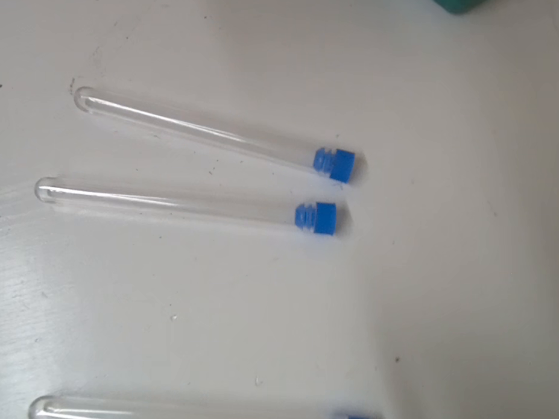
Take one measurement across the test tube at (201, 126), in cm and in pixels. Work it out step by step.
True size ≈ 17.0 cm
Opposite edges: (75, 91), (354, 168)
Size in the image = √((354 - 75)² + (168 - 91)²) = 289 px
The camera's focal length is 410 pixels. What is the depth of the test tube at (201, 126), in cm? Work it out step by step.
Distance = focal length × true size / size in the image = 410 × 17.0 / 289 = 24.1 cm
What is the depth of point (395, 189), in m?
0.230
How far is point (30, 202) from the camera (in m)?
0.226
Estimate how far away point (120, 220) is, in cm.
22.3
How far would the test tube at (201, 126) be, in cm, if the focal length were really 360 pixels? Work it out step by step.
Distance = focal length × true size / size in the image = 360 × 17.0 / 289 = 21.2 cm
